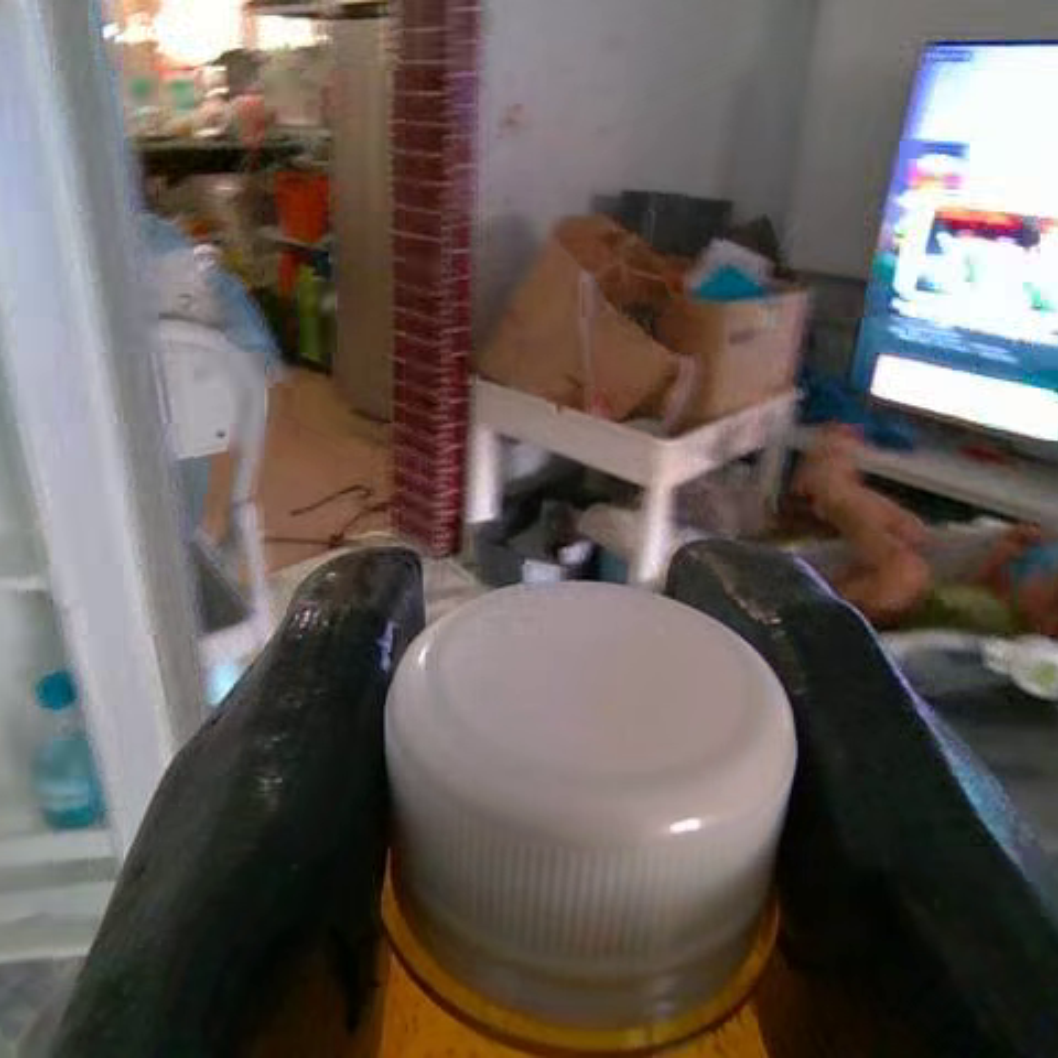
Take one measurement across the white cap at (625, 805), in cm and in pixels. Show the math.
Real size ≈ 2.7 cm
Opposite edges: (395, 805), (783, 805)
Apparent size = 783 - 395 = 388 px
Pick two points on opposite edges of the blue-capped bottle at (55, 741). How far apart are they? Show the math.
Real size ≈ 11.9 cm
Opposite edges: (40, 680), (77, 827)
Apparent size = √((77 - 40)² + (827 - 680)²) = 152 px
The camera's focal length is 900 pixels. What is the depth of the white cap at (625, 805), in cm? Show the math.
Distance = focal length × real size / apparent size = 900 × 2.7 / 388 = 6.3 cm
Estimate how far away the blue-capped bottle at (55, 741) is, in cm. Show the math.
Distance = focal length × real size / apparent size = 900 × 11.9 / 152 = 70.5 cm
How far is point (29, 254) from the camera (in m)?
0.500
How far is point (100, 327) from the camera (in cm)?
55.0
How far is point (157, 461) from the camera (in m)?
0.618
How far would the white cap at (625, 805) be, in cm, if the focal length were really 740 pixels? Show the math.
Distance = focal length × real size / apparent size = 740 × 2.7 / 388 = 5.1 cm
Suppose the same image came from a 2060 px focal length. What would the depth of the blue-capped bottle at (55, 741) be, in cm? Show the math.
Distance = focal length × real size / apparent size = 2060 × 11.9 / 152 = 161.3 cm
